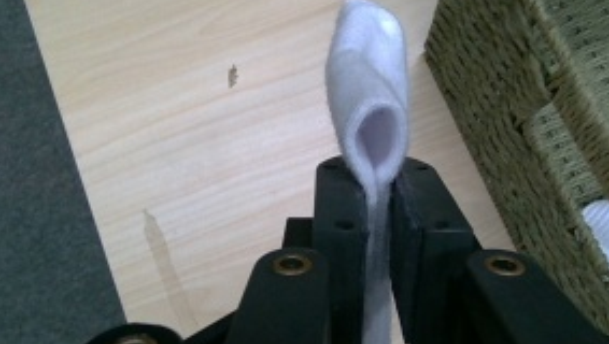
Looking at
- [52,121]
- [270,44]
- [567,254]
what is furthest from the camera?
[52,121]

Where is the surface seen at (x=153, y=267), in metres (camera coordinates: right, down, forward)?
(-0.090, 0.058, 0.286)

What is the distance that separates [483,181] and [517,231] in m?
0.04

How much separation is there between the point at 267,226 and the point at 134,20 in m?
0.17

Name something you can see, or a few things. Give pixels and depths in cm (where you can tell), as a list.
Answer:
- basket (554, 132)
- sock (373, 99): 9.9 cm

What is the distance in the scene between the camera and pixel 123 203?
0.980 feet

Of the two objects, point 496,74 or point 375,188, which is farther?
point 496,74

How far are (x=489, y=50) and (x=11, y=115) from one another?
113.0 cm

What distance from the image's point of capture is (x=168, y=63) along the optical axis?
325 millimetres

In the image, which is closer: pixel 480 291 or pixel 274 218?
pixel 480 291

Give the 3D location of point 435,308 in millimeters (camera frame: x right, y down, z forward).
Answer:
(24, 25, 82)

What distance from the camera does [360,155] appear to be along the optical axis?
4.02 inches

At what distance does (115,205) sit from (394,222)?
242 millimetres

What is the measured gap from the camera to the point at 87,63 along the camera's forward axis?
329 mm

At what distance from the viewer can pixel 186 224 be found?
0.29 m

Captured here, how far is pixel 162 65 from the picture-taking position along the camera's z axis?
0.33 meters

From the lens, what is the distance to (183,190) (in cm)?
29.9

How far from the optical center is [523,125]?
0.22 m
